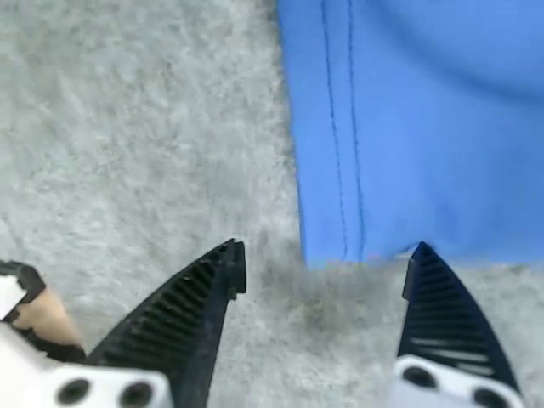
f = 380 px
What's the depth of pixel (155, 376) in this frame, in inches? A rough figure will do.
3in
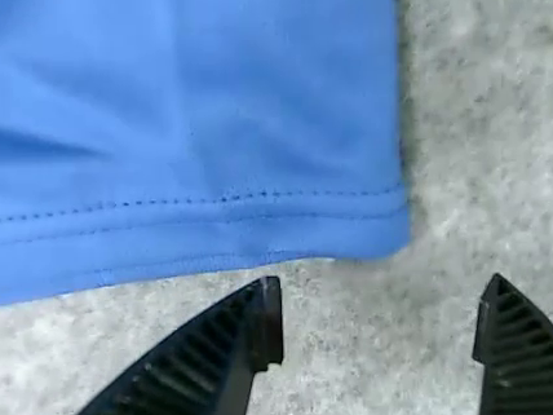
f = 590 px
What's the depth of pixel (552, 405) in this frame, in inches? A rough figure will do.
4in
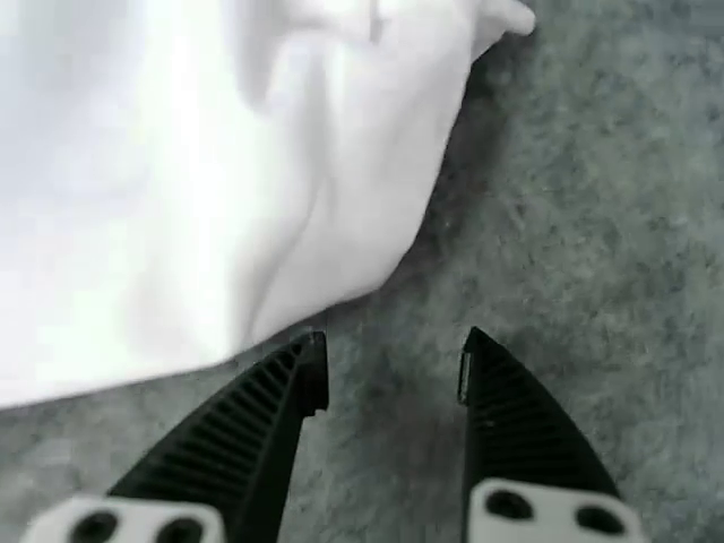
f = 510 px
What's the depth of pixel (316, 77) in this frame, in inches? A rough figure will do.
5in
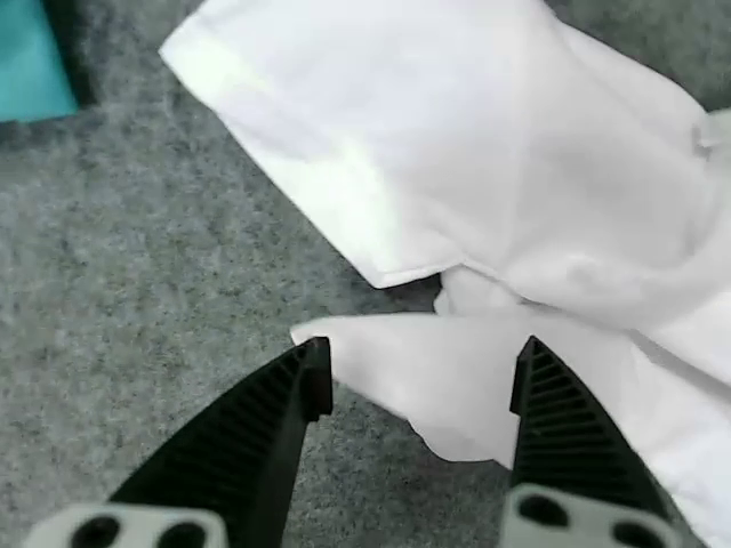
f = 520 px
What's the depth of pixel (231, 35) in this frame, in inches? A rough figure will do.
7in
